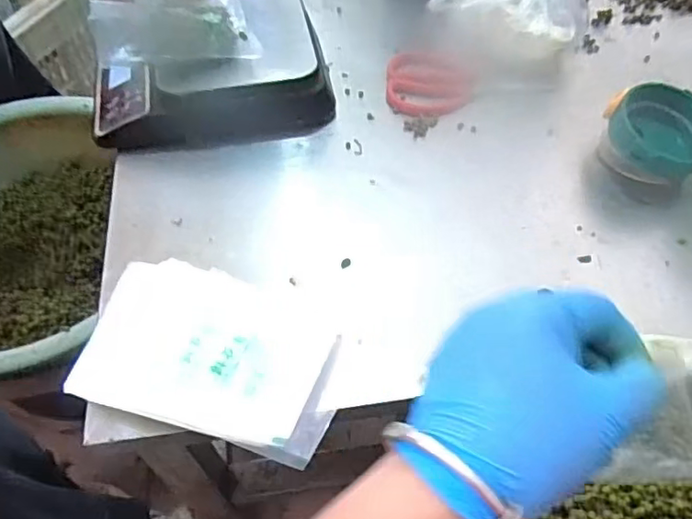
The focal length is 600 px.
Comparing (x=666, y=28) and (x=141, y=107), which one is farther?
(x=666, y=28)

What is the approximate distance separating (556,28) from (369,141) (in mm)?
210

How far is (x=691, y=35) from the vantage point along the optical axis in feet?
2.15

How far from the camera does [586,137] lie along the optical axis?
1.859 feet

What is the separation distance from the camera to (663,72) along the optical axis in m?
0.62

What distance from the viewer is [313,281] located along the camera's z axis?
0.47 m

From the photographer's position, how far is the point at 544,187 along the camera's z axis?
1.743ft

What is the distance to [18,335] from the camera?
63.3cm

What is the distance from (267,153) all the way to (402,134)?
0.427ft

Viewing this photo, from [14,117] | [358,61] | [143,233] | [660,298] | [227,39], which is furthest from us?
[14,117]

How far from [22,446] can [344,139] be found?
15.13 inches

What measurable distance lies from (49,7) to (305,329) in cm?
83.9

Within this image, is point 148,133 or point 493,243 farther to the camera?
point 148,133

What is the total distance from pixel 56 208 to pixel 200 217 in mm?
329

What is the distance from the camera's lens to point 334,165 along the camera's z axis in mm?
556

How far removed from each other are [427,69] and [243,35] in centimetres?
18.9

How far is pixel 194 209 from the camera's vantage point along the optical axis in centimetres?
52.4

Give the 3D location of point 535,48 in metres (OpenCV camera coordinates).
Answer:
(0.181, -0.202, 0.576)

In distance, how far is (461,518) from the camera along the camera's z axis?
0.655 ft

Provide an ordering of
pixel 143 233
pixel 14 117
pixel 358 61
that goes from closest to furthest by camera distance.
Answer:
pixel 143 233
pixel 358 61
pixel 14 117

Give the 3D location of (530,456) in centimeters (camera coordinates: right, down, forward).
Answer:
(6.5, 7.0, 20.6)

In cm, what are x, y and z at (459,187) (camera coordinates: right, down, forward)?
(10.3, -6.4, 53.9)

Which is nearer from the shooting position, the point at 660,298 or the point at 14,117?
the point at 660,298
